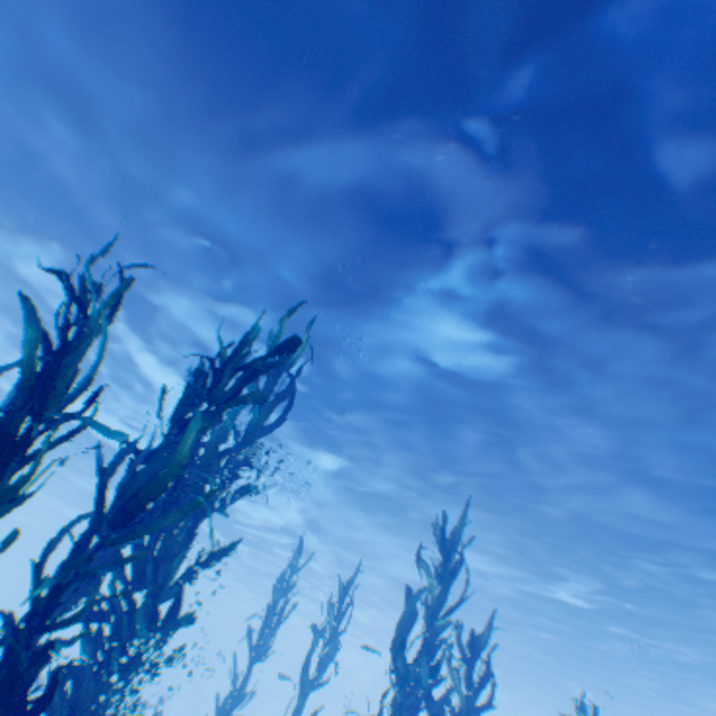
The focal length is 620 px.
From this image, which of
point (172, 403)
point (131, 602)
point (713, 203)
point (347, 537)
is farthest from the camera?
point (347, 537)

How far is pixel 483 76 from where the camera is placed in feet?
25.4

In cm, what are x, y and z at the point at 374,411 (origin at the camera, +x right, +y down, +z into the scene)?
(39, 140, 1547)

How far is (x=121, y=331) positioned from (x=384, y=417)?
7.75 meters

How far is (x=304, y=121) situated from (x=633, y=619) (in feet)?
63.9

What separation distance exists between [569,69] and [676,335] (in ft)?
14.9

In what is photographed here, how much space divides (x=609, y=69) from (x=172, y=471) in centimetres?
626

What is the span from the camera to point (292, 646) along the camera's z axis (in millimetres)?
72507

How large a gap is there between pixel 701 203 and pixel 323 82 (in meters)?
5.00

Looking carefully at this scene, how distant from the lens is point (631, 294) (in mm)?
9472

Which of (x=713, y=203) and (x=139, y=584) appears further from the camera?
(x=713, y=203)

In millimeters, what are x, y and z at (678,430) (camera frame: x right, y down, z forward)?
(5921, 1407, 11583)

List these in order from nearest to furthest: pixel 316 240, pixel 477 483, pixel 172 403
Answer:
pixel 316 240
pixel 477 483
pixel 172 403

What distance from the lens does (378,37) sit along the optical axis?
7.87 m

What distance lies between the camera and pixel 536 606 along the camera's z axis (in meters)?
23.3

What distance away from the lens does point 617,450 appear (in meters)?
12.8

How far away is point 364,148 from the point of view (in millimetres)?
9225

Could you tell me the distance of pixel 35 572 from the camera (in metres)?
4.11

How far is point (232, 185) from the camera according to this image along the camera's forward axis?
1088cm

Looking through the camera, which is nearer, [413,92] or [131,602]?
[131,602]

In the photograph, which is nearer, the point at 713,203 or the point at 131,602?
the point at 131,602

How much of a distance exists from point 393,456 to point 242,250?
25.0ft

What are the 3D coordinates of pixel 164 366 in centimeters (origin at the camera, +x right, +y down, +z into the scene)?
(-568, 34, 1815)
